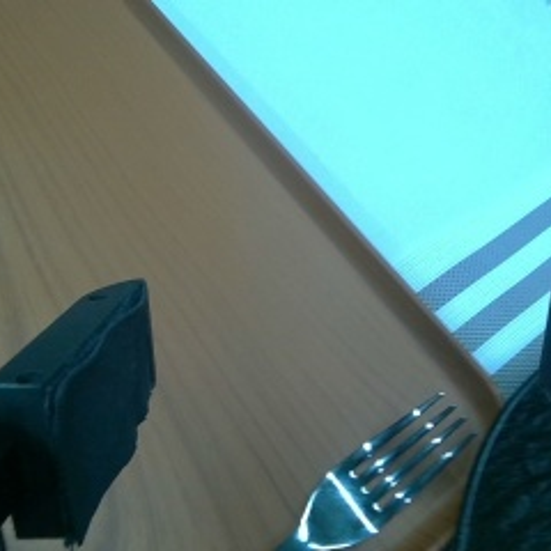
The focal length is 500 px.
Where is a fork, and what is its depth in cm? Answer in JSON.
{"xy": [361, 494], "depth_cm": 17.3}
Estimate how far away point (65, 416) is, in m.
0.065
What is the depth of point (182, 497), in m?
0.170
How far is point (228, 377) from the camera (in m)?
0.191
